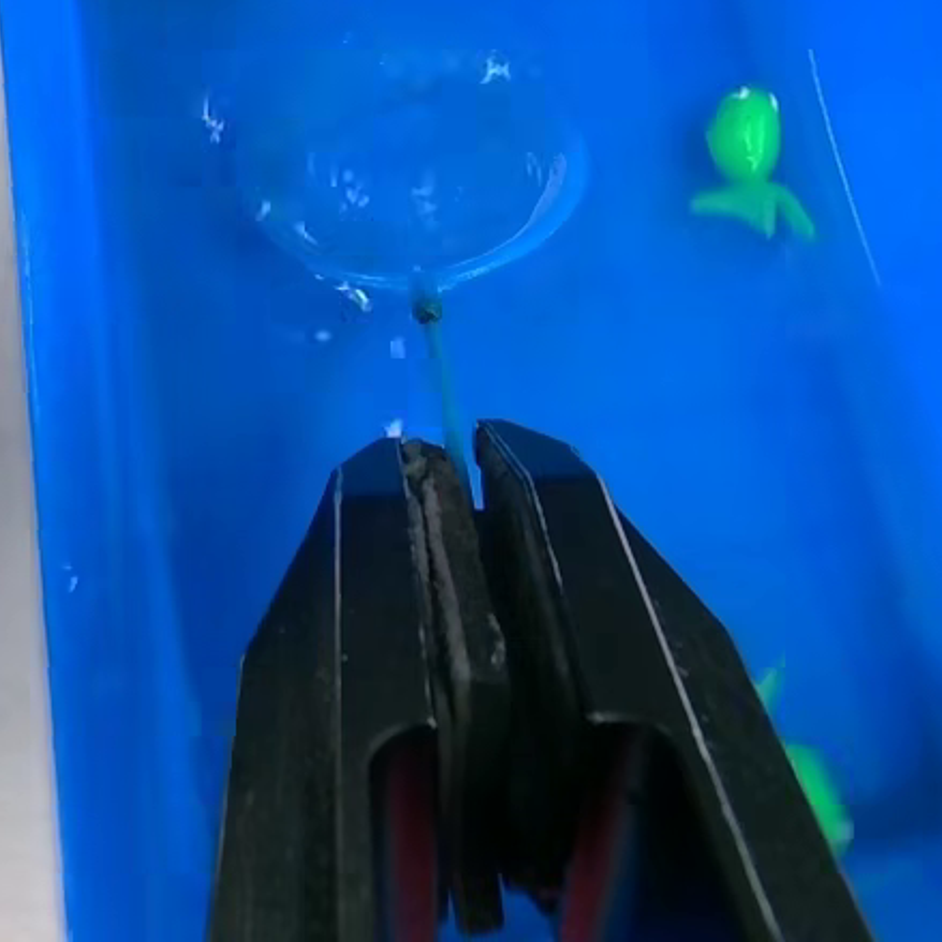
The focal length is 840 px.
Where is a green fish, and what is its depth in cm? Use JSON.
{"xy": [743, 131], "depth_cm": 17.3}
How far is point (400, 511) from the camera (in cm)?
7.1
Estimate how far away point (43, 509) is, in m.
0.096
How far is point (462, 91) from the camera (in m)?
0.172
